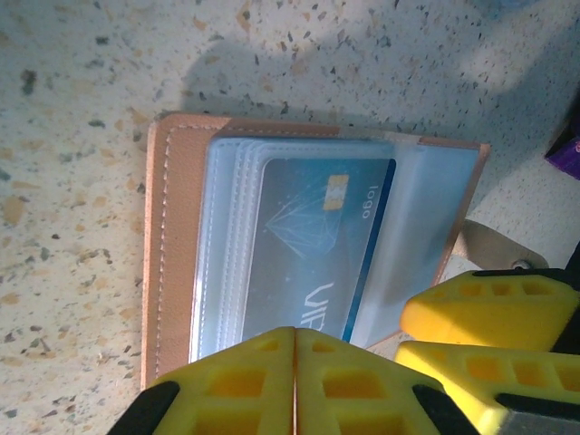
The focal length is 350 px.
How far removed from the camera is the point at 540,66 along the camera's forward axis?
0.652ft

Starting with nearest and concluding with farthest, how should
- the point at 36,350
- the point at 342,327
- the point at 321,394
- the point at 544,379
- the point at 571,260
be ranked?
1. the point at 321,394
2. the point at 36,350
3. the point at 544,379
4. the point at 342,327
5. the point at 571,260

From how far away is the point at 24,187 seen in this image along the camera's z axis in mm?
68

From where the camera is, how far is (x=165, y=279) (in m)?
0.09

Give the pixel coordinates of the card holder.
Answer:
(173, 255)

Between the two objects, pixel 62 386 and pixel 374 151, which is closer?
pixel 62 386

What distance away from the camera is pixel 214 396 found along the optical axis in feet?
0.20

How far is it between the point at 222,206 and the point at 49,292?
0.04m

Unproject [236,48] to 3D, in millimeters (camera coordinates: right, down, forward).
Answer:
(-13, -41, 84)

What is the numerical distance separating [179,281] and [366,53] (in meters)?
0.09

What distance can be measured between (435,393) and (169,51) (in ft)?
0.28

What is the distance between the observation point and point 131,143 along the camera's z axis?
3.06 inches

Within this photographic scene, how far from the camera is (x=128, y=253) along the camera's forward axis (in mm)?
86

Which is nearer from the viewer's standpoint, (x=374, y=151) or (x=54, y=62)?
(x=54, y=62)

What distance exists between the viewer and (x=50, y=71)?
64 mm

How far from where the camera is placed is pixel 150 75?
2.95 inches

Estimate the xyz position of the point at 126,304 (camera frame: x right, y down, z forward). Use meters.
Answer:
(-0.042, 0.023, 0.091)

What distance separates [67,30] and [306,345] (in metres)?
0.08
